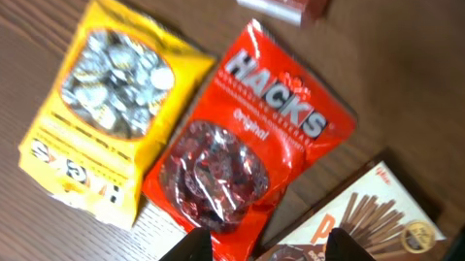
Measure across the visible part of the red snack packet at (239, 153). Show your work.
Real span ≈ 15.9 cm
Opposite edges: (183, 226), (307, 68)
Apparent span = sqrt((307 - 183)^2 + (226 - 68)^2) = 201 px
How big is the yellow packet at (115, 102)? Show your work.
Real span ≈ 17.1 cm
Opposite edges: (66, 202), (156, 22)
Apparent span = sqrt((156 - 66)^2 + (202 - 22)^2) = 201 px
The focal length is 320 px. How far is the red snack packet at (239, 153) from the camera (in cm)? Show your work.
Depth = focal length * real span / apparent span = 320 * 15.9 / 201 = 25.3 cm
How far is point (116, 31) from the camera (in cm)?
24.6
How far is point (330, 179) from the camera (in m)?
0.264
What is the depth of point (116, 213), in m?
0.268
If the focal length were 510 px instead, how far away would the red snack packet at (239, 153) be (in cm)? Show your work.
Depth = focal length * real span / apparent span = 510 * 15.9 / 201 = 40.3 cm
